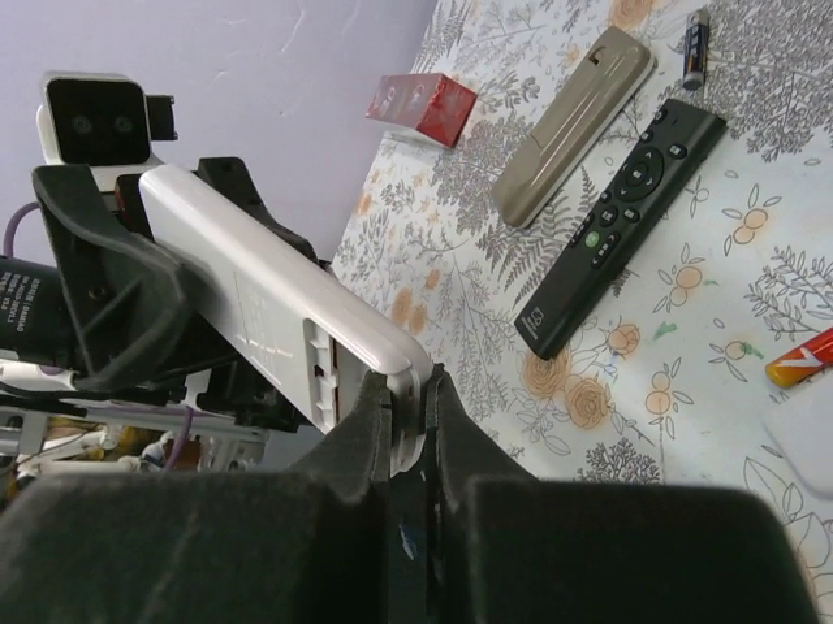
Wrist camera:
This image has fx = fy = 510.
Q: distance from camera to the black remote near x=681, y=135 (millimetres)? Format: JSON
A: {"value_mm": 247}
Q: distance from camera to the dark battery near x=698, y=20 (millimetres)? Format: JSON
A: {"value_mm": 263}
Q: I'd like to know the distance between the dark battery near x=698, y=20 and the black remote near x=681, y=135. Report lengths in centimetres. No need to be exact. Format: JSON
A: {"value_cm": 7}
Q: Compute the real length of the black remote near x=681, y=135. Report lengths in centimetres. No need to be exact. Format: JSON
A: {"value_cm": 15}
